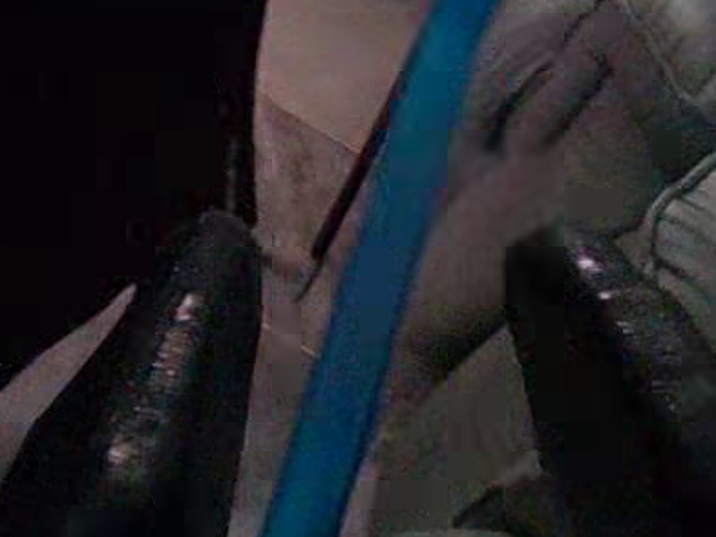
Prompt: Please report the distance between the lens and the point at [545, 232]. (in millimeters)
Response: approximately 92 millimeters

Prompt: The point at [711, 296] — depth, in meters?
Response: approximately 0.346 meters

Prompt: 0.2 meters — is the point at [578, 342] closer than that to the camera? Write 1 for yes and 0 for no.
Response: 1

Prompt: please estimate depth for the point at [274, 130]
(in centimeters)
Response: approximately 92.1 centimeters

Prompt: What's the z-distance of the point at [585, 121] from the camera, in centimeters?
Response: approximately 54.2 centimeters

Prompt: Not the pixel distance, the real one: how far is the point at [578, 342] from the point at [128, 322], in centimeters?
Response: approximately 4.7 centimeters

